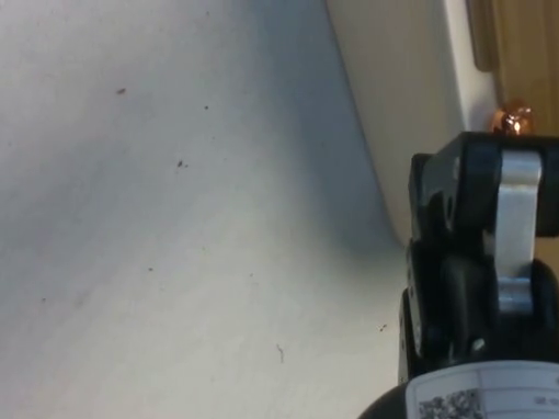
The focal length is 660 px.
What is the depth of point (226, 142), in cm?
34.2
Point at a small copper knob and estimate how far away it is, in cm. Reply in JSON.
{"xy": [512, 120], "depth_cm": 23.7}
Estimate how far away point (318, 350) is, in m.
0.438
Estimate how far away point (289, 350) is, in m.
0.426
